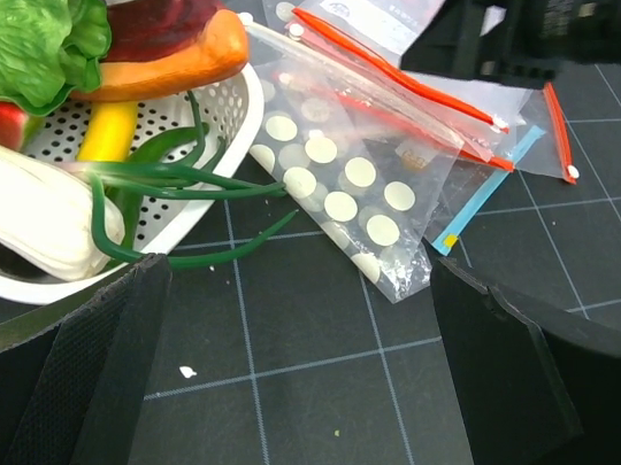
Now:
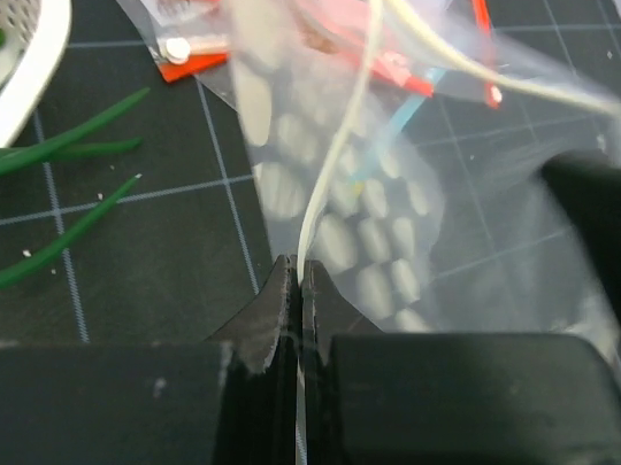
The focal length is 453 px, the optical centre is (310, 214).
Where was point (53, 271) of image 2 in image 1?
[229, 282]
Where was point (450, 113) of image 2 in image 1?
[531, 187]
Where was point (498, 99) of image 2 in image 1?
[575, 176]
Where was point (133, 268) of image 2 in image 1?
[282, 286]
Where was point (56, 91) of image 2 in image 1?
hidden
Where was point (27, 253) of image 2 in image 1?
[213, 268]
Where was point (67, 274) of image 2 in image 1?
[237, 286]
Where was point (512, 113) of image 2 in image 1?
[590, 188]
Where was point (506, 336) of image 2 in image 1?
on the gripper
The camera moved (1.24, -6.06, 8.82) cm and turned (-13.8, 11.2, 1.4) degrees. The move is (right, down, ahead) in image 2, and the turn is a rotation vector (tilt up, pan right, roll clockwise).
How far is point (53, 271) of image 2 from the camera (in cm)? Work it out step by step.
Same point in image 1: (229, 282)
Lens distortion: small
With the camera's turn undone = (229, 282) rotated by (13.8, -11.2, -1.4) degrees = (134, 176)
Disparity in y = 176 - 271 = -95 px
Pixels from centre = 176 - 214 = -38 px
Depth = (focal length · move down - pixels from centre · move ahead) / disparity = (453 · (-6.06) - (-38) · 8.82) / (-95) = (-2745.18 - (-335.16)) / (-95) = -2410.02 / (-95) = 25.4 cm
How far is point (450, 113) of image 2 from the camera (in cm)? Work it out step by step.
Same point in image 1: (531, 187)
Lens distortion: small
With the camera's turn undone = (531, 187) rotated by (13.8, -11.2, -1.4) degrees = (434, 75)
Disparity in y = 75 - 113 = -38 px
Pixels from centre = 75 - 214 = -139 px
Depth = (focal length · move down - pixels from centre · move ahead) / disparity = (453 · (-6.06) - (-139) · 8.82) / (-38) = (-2745.18 - (-1225.98)) / (-38) = -1519.2 / (-38) = 40.0 cm
